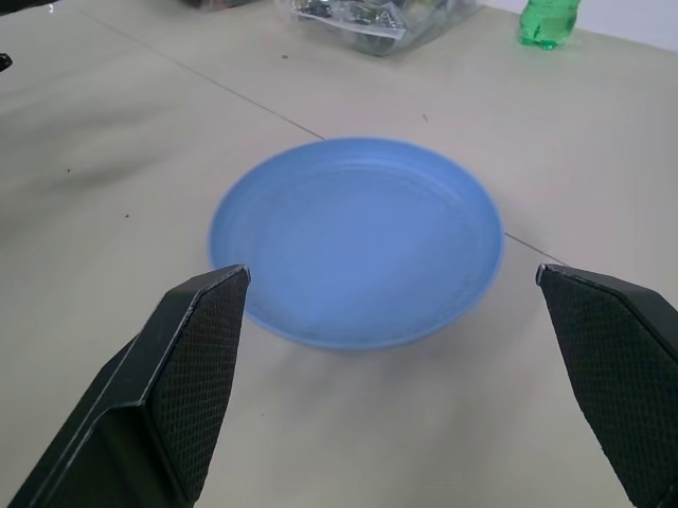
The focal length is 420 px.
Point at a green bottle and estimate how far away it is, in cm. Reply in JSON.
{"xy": [547, 20], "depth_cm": 48.5}
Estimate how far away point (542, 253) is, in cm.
29.4
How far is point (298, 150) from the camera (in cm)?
34.5
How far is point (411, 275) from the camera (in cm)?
27.6
